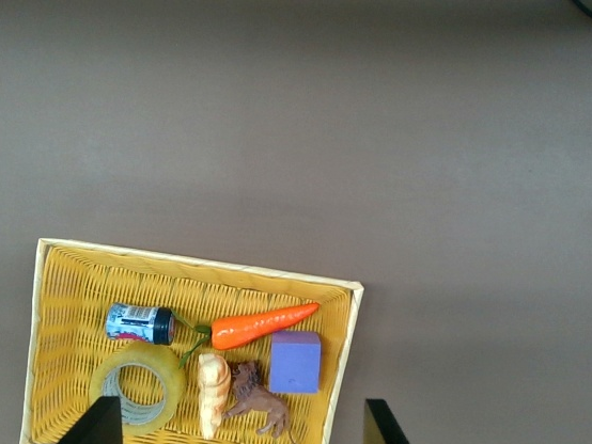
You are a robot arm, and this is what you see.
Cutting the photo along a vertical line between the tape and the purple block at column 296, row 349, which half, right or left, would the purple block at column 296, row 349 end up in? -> right
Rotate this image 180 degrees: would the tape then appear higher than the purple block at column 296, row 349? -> yes
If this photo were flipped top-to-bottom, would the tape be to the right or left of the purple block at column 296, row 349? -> left
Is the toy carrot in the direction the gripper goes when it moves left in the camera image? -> yes
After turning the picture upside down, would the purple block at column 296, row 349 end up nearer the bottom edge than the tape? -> yes
